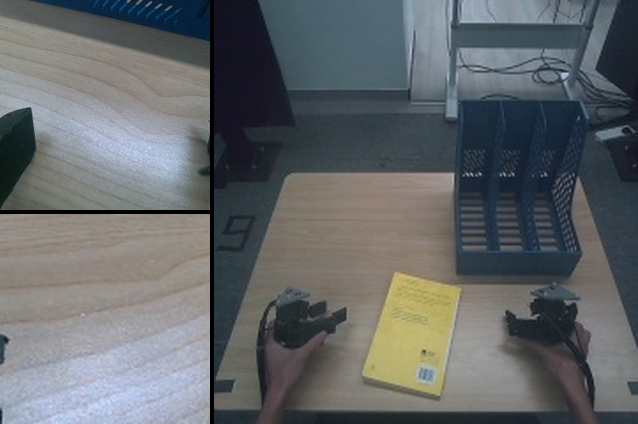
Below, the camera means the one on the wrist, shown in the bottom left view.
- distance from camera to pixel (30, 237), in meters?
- ~0.154 meters
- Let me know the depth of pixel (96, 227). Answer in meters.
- ~0.167 meters
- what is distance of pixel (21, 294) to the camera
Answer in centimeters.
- ~13.9 centimeters
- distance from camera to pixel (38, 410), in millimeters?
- ~119 millimeters
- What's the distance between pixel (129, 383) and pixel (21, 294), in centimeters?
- ~4.3 centimeters
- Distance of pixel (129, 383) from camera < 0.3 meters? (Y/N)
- Y
